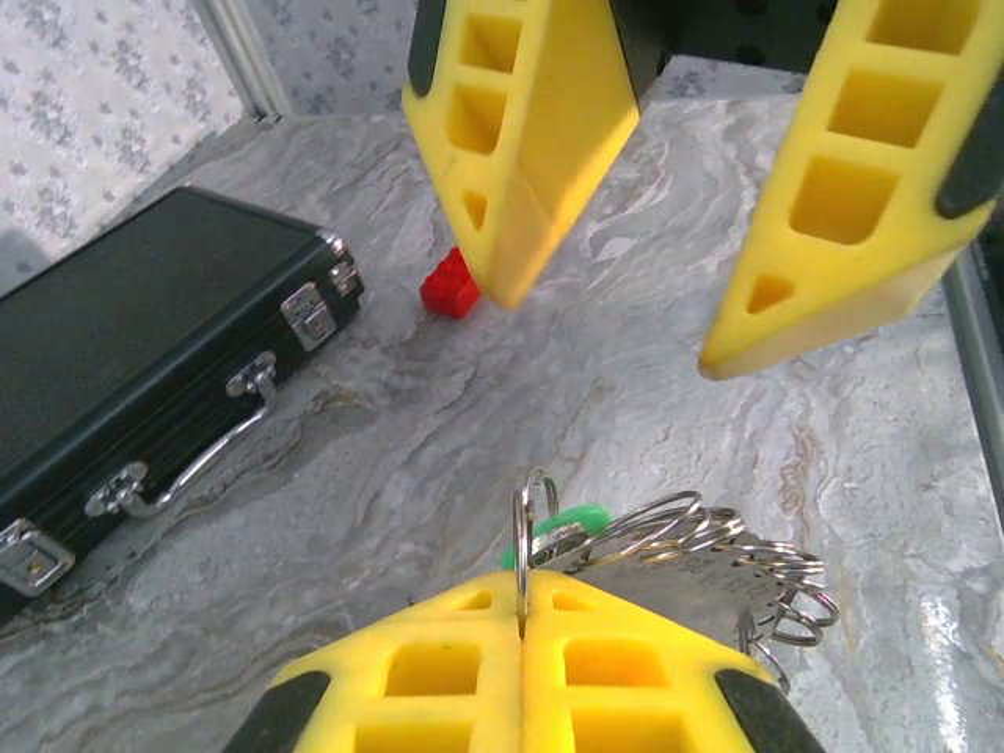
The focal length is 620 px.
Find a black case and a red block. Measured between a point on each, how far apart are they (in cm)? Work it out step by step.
Black case: at (148, 349), depth ≈ 34.9 cm
Red block: at (447, 291), depth ≈ 41.5 cm
Offset across the image ≈ 17.0 cm
Depth offset = 41.5 - 34.9 = 6.6 cm
Straight-line distance = √(offset across the image² + depth offset²) = √(17.0² + 6.6²) = 18.2 cm
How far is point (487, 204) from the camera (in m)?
0.104
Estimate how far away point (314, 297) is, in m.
0.390
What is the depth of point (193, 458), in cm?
36.6
